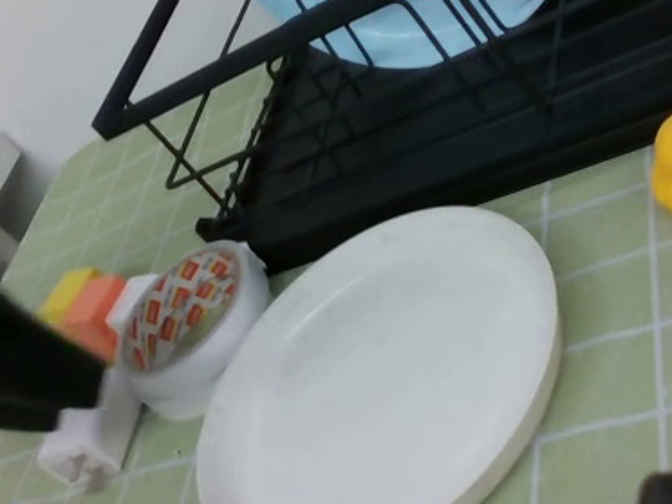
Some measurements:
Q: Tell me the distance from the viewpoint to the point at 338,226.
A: 0.58 m
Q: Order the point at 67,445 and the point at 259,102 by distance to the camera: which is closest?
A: the point at 67,445
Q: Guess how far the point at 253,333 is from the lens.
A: 0.56 m
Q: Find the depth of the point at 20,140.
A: 1.00 m
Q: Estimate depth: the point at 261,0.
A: 0.62 m
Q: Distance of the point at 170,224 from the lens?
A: 0.71 m
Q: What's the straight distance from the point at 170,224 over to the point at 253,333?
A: 0.18 m
